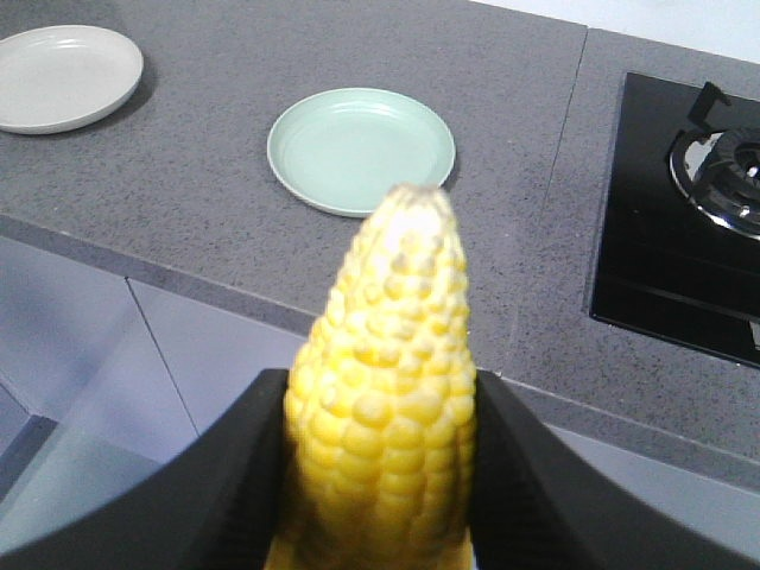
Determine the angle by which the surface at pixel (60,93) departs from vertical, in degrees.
89
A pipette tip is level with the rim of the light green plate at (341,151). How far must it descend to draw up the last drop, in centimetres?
2
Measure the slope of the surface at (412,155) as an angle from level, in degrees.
6
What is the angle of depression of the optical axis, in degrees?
53
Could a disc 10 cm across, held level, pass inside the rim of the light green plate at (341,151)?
yes
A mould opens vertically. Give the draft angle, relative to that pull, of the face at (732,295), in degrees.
89
